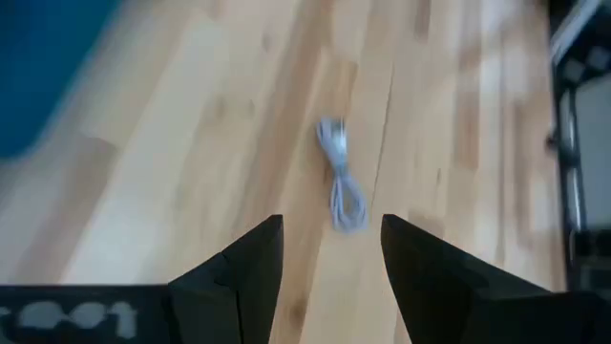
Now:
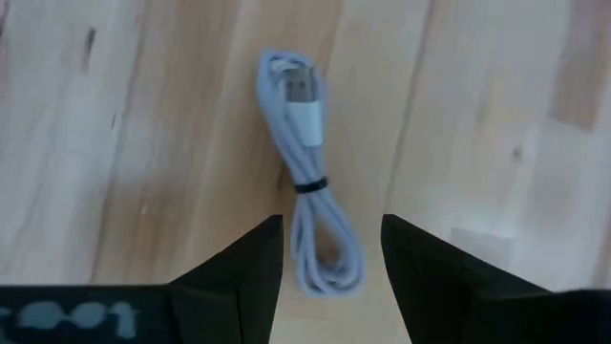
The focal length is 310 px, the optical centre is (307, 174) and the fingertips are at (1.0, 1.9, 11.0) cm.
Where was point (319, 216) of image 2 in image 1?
[345, 184]
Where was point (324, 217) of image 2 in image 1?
[348, 184]
